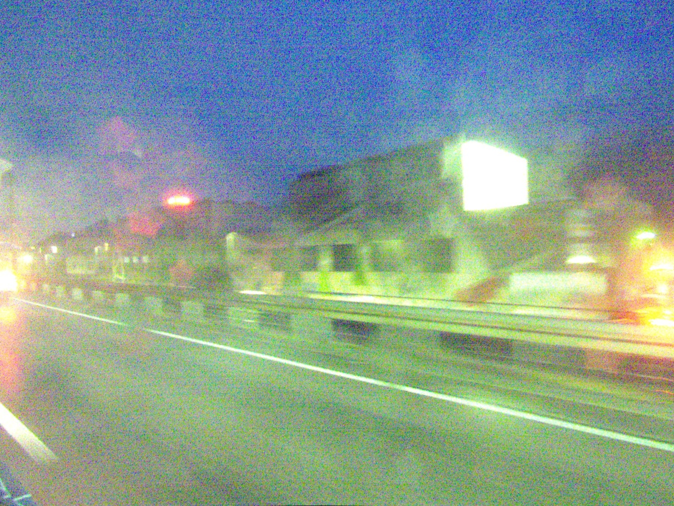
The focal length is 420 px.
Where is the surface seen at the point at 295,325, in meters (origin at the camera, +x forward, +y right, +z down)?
(21.12, -2.08, 3.56)

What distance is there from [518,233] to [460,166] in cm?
640

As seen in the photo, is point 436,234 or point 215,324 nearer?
point 215,324

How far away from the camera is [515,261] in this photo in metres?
28.5

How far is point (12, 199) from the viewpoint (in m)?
39.4

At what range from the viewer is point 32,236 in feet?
133

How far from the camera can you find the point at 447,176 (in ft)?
105

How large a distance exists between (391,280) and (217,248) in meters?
29.5

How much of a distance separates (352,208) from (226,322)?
755 inches

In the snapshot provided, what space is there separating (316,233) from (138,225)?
4916cm

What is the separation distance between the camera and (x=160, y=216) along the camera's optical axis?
73.0m

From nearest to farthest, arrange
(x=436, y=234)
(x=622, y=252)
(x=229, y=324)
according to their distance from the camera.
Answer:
1. (x=229, y=324)
2. (x=436, y=234)
3. (x=622, y=252)

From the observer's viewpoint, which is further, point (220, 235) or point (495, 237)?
point (220, 235)

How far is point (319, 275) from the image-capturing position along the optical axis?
138ft

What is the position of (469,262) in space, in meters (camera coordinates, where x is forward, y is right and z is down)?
(30.78, 9.56, 0.66)

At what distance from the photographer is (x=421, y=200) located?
3351cm

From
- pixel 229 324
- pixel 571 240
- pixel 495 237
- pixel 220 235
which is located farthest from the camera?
pixel 220 235

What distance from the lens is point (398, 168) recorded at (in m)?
35.0

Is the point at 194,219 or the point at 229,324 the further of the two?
the point at 194,219

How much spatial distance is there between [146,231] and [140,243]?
3.95 m

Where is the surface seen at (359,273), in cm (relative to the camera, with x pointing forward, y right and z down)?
(3832, 205, 176)

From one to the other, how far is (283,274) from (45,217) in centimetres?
2484

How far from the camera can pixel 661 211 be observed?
2437 cm
